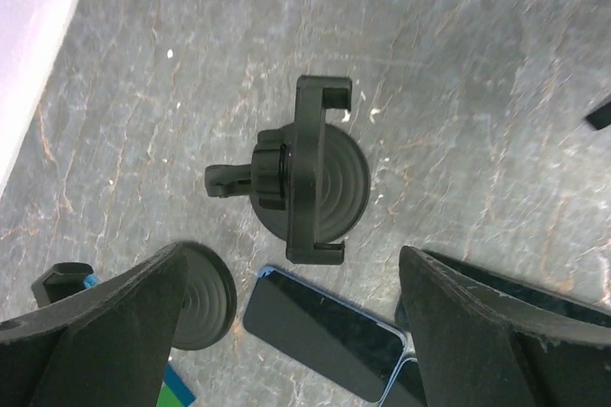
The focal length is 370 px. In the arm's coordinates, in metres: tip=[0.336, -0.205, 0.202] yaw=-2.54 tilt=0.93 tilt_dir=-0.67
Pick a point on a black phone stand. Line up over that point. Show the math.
Black phone stand: at (304, 181)
Where the gripper would land: (293, 254)
Offset right in the picture ≈ 0.006 m
Offset up in the picture ≈ 0.028 m
Picture right, in the arm's axes = (cos(yaw), sin(yaw)) = (cos(-2.54), sin(-2.54)) = (-0.824, -0.566)
Picture up, in the arm's axes = (-sin(yaw), cos(yaw)) = (0.566, -0.824)
Move = offset right * picture right + offset up * picture up = 0.006 * (-0.824, -0.566) + 0.028 * (0.566, -0.824) = (0.011, -0.026) m
New position = tip + move = (0.336, -0.205) + (0.011, -0.026) = (0.347, -0.231) m
Distance to move = sqrt(0.011^2 + (-0.026)^2) = 0.028 m
Lined up already (within 0.02 m)? 0.028 >= 0.02, so no
